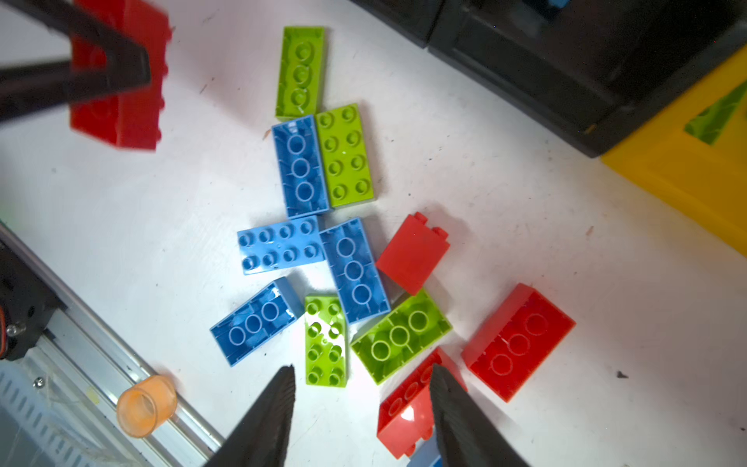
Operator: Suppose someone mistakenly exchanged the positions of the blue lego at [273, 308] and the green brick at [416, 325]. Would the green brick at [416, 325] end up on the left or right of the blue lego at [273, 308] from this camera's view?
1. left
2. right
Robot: 1
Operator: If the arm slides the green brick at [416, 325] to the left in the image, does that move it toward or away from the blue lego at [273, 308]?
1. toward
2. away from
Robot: 1
